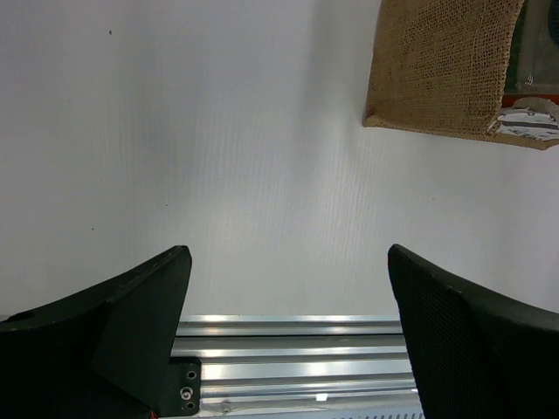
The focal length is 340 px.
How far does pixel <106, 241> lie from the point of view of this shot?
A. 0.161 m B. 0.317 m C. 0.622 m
B. 0.317 m
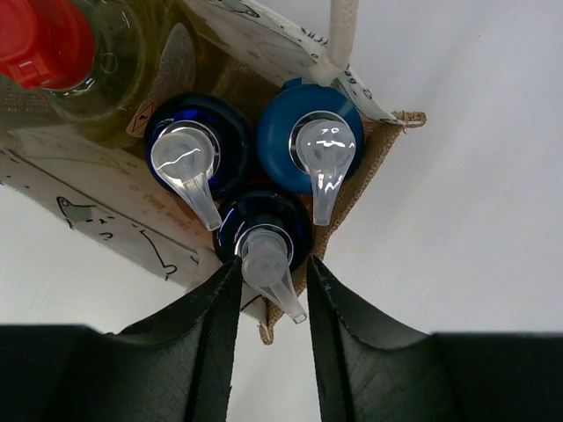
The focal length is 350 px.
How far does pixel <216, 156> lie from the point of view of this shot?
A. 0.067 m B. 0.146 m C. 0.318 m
B. 0.146 m
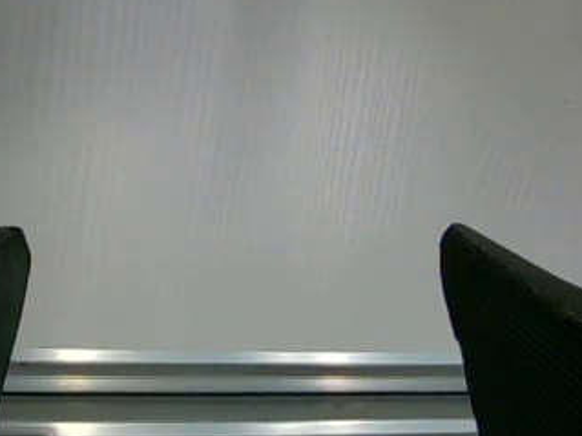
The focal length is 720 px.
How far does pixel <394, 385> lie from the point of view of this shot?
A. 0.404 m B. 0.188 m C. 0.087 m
A. 0.404 m
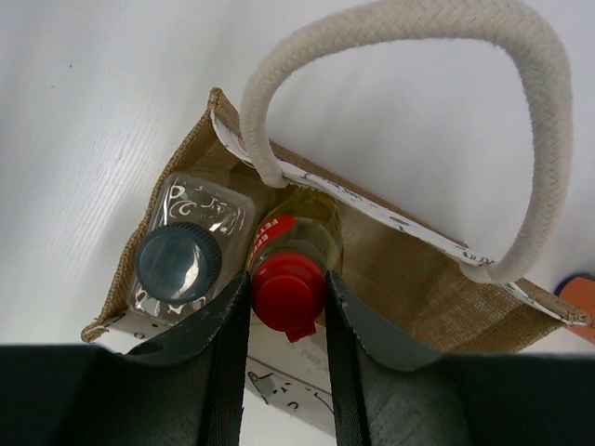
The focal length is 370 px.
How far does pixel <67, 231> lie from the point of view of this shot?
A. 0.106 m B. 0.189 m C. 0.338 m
C. 0.338 m
